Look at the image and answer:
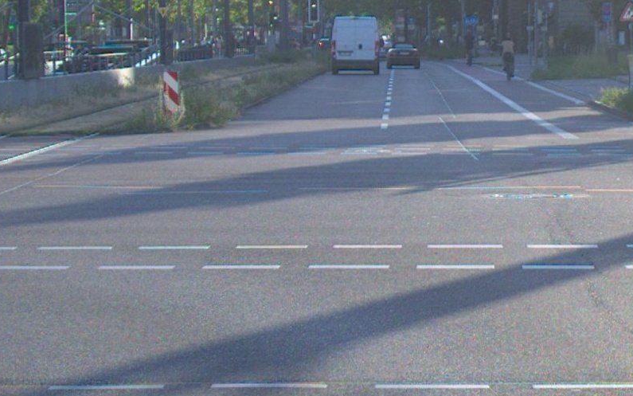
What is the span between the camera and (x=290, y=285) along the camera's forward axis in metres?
17.0

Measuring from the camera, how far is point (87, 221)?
23.1 metres

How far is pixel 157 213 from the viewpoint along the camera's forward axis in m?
24.2

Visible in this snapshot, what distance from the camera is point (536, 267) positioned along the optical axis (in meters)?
18.2

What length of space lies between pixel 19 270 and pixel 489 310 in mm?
3993

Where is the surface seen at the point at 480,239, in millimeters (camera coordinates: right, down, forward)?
(1255, 316, 20871)

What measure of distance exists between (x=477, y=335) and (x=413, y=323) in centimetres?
77

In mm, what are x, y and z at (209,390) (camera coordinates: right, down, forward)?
(-463, 832, 11998)

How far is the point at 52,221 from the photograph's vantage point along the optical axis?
23079 millimetres

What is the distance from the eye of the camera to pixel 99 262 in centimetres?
1898

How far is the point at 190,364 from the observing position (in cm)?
1297

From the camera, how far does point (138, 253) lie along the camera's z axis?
19.8 m

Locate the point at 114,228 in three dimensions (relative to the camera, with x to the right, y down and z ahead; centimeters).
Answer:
(-163, 24, 2218)

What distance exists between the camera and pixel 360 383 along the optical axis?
12.2 m

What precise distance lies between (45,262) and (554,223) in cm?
522
